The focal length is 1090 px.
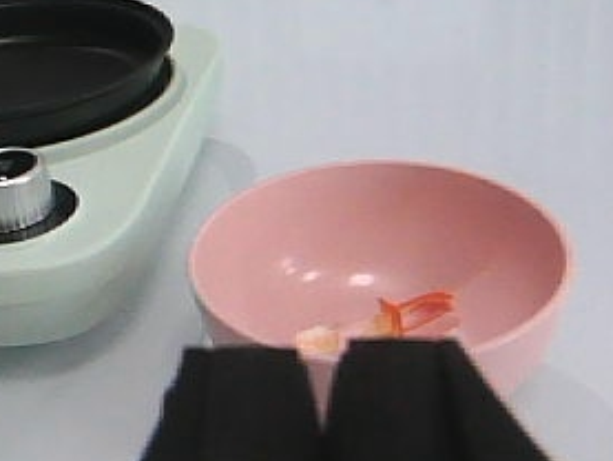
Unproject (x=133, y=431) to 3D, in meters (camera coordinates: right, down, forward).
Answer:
(-0.061, 0.070, 0.394)

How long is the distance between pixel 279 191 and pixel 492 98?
0.820 ft

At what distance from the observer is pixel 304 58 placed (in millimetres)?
701

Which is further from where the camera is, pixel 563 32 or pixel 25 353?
pixel 563 32

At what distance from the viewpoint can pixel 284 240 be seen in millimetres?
424

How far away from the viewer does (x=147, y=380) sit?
1.370ft

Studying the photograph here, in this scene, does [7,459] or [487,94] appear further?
[487,94]

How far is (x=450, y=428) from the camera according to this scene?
0.337ft

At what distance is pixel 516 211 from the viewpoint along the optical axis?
410 mm

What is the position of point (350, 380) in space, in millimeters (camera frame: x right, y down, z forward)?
(4, 15, 110)

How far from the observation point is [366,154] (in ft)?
1.895

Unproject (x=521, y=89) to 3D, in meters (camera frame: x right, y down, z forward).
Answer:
(0.127, -0.083, 0.642)

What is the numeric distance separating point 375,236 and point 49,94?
186mm

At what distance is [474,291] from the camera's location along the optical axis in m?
0.420

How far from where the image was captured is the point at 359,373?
111 millimetres

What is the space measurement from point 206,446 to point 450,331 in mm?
325

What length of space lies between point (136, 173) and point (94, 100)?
4.9 centimetres

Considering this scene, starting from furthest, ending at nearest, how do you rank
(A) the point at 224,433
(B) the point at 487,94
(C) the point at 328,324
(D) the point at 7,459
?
1. (B) the point at 487,94
2. (C) the point at 328,324
3. (D) the point at 7,459
4. (A) the point at 224,433

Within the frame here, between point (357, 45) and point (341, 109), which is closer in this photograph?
point (341, 109)

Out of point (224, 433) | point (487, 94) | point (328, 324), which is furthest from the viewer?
point (487, 94)

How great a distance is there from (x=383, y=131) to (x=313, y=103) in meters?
0.057

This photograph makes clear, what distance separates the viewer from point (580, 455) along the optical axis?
37.5 centimetres

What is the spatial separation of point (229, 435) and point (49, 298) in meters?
0.298
